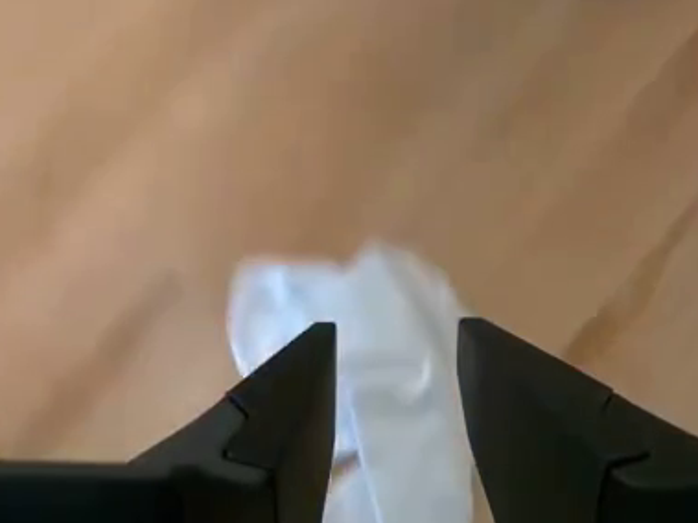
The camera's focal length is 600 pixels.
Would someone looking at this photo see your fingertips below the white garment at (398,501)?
Nope
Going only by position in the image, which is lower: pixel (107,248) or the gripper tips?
The gripper tips
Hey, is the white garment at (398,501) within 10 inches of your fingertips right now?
Yep
